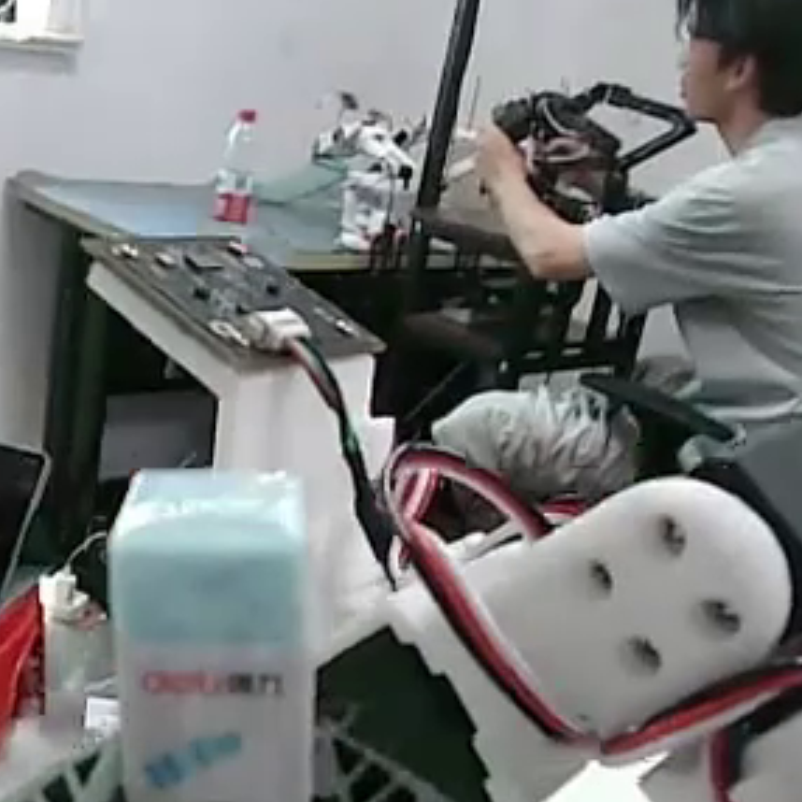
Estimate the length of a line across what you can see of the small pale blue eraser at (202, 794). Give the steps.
Real size ≈ 1.7 cm
Edge pixels: (127, 794), (309, 794)
Apparent size = 309 − 127 = 182 px
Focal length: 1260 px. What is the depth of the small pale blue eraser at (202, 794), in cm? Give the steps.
Depth = focal length × real size ÷ apparent size = 1260 × 1.7 ÷ 182 = 11.8 cm
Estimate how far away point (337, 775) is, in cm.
12.4
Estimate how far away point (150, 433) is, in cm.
228.7
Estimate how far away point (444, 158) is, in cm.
216.9
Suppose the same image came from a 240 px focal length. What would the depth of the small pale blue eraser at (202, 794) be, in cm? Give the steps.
Depth = focal length × real size ÷ apparent size = 240 × 1.7 ÷ 182 = 2.2 cm
